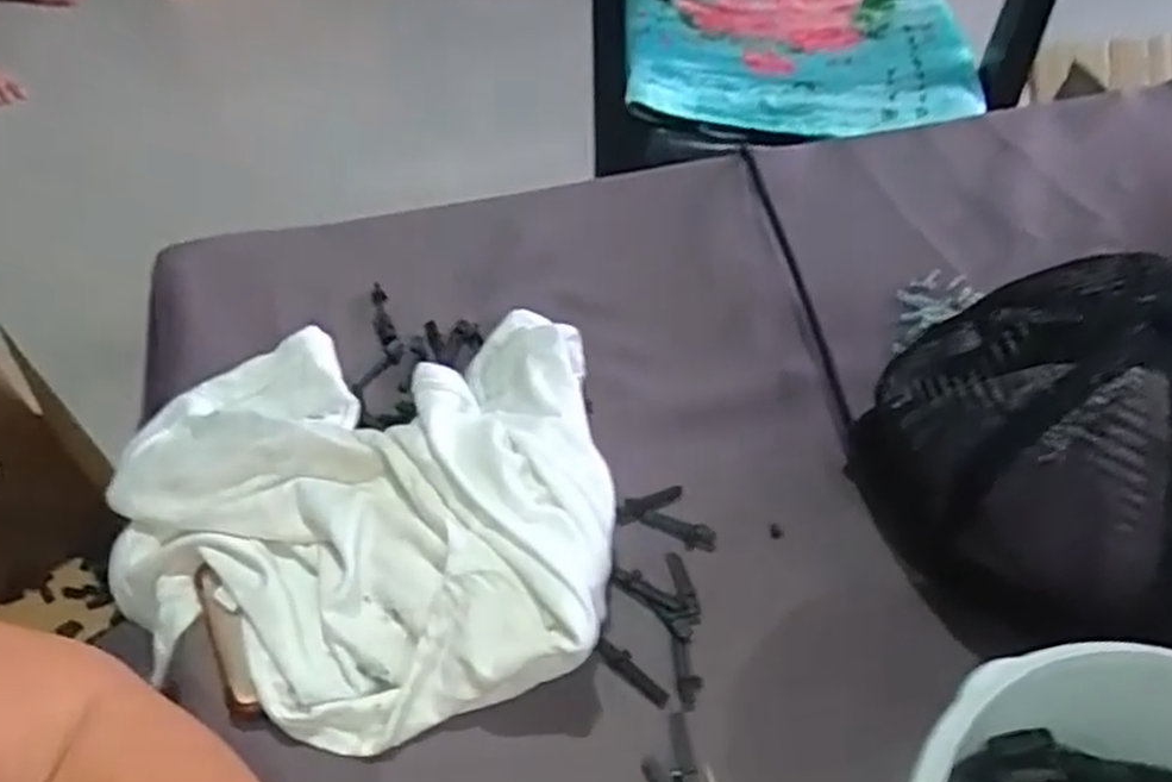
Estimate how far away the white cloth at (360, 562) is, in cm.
39.7
